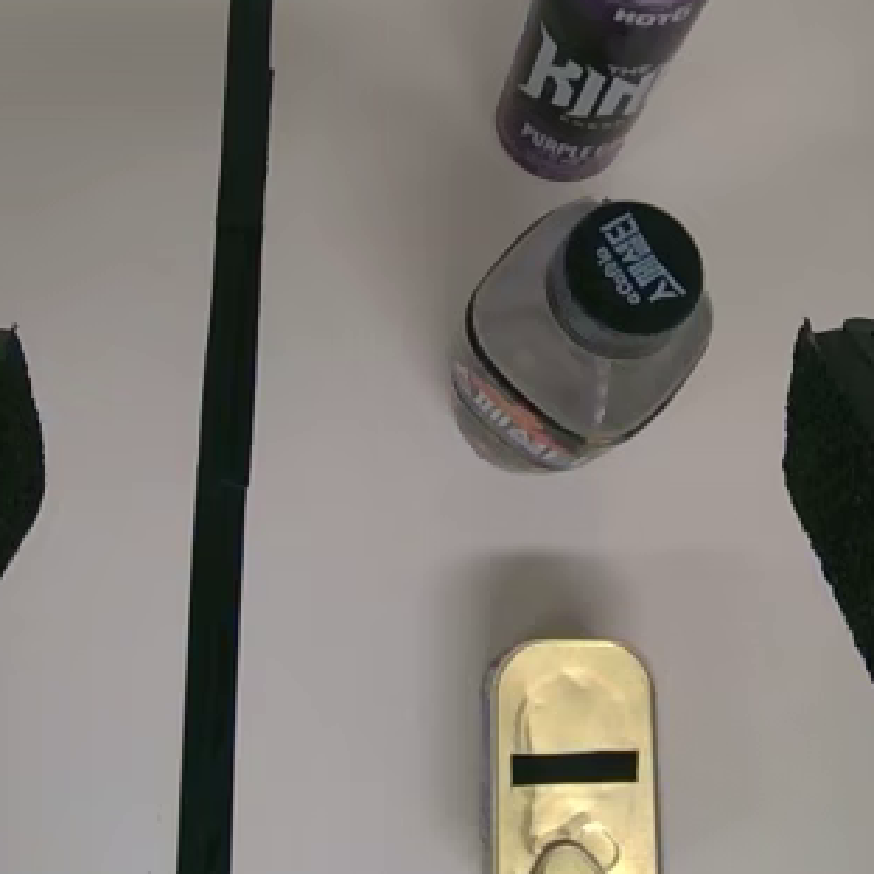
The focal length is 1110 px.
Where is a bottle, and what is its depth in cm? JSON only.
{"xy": [586, 323], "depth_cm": 28.7}
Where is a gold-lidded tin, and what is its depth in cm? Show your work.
Pixel: (567, 701)
Edge pixels: (486, 799), (656, 799)
Size in pixels = 656 − 486 = 170 px
Actual size ≈ 5.6 cm
Distance = focal length × actual size / size in pixels = 1110 × 5.6 / 170 = 36.6 cm
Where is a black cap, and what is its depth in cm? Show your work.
Pixel: (631, 253)
Edge pixels: (564, 268), (701, 268)
Size in pixels = 701 − 564 = 137 px
Actual size ≈ 3.7 cm
Distance = focal length × actual size / size in pixels = 1110 × 3.7 / 137 = 30.0 cm
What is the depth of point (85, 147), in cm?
45.1
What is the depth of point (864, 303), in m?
0.479
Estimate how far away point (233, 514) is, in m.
0.415
